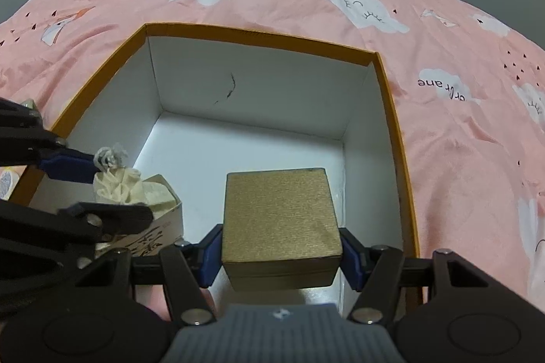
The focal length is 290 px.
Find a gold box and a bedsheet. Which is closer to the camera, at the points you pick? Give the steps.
Gold box: at (282, 241), depth: about 12.1 cm
Bedsheet: at (452, 104), depth: about 43.2 cm
Compare the depths: 12.1 < 43.2
Closer to the camera: gold box
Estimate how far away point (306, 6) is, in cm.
47.5
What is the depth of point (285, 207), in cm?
13.2
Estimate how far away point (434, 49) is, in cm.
55.0
